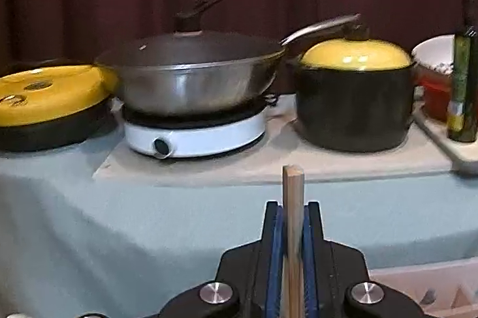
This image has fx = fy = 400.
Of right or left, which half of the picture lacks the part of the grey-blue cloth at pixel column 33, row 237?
Right
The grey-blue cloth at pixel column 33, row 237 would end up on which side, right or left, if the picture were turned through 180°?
Right
